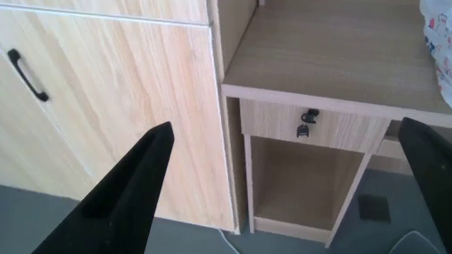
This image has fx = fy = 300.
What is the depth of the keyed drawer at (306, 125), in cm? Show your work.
Physical size ≈ 28.1 cm
Edges: (240, 116), (383, 136)
Apparent size = √((383 − 240)² + (136 − 116)²) = 144 px
Distance = focal length × physical size ÷ apparent size = 300 × 28.1 ÷ 144 = 58.5 cm
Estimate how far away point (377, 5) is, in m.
0.73
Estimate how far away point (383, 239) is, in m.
1.05
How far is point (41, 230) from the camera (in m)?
1.15
